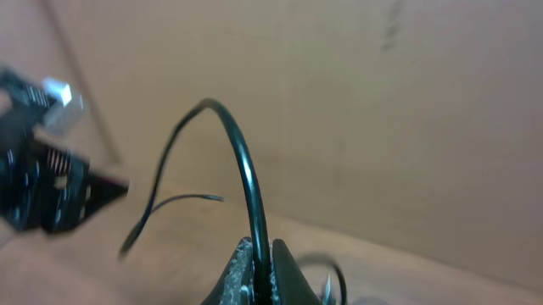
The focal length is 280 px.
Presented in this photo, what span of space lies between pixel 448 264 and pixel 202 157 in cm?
71.8

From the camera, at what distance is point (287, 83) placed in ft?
1.898

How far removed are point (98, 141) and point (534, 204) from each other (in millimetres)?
1244

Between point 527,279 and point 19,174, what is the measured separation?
934 mm

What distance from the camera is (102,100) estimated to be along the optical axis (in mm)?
867

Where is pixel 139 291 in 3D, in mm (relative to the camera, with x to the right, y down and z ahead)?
(-323, 352, 682)

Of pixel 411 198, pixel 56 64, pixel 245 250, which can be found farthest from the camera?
pixel 56 64

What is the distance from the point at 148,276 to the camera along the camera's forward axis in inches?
28.10

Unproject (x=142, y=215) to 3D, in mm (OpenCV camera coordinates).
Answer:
(-404, 207, 880)

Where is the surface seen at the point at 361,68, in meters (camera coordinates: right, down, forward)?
(0.169, -0.153, 0.503)

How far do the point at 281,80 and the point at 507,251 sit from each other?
0.624 m

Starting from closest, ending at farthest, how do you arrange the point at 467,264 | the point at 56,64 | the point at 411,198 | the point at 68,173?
the point at 68,173
the point at 411,198
the point at 467,264
the point at 56,64

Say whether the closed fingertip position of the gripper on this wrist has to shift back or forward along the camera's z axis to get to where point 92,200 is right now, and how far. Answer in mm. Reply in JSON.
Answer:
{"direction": "forward", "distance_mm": 173}

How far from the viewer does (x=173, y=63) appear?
0.667m

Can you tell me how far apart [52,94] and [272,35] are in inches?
15.28

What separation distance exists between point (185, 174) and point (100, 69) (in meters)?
0.397

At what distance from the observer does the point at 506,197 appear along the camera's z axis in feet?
1.748

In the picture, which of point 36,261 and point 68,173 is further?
point 36,261

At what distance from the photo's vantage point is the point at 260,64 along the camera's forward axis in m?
0.578

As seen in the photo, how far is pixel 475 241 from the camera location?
61.9cm

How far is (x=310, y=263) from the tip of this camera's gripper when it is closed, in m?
0.679

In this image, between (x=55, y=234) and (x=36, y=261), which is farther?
(x=36, y=261)

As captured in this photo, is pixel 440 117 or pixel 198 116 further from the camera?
pixel 198 116

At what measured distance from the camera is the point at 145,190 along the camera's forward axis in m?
0.979

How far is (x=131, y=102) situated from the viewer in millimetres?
814

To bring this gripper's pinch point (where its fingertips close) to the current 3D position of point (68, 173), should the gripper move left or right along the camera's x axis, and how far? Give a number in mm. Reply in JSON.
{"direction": "left", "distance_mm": 183}

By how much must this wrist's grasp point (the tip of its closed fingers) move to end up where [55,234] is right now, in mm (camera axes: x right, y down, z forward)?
(-197, 42, 157)
